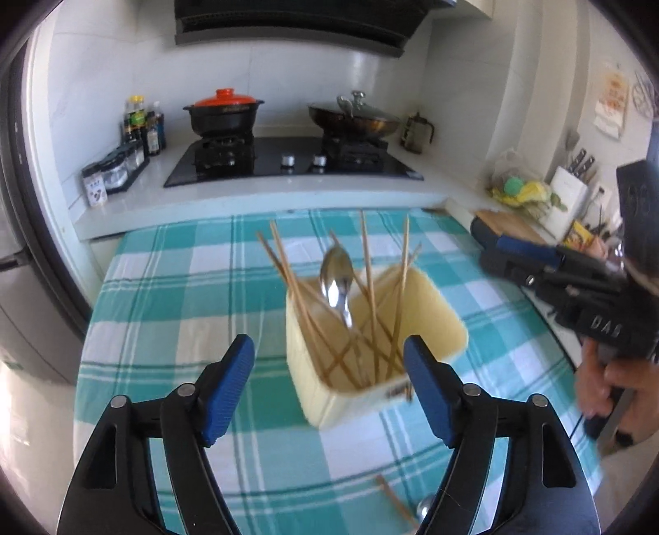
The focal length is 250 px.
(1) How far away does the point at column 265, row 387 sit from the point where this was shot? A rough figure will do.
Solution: 282mm
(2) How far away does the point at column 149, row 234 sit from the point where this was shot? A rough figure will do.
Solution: 455mm
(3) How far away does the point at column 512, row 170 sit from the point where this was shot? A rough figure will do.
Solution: 672mm
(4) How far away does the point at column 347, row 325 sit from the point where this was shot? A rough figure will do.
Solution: 265mm
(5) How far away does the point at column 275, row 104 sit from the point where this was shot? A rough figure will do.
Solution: 849mm
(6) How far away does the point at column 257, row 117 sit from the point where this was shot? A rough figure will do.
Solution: 866mm
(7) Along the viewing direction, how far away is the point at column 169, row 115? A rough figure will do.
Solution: 716mm
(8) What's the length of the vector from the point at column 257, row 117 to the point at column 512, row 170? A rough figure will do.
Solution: 995mm
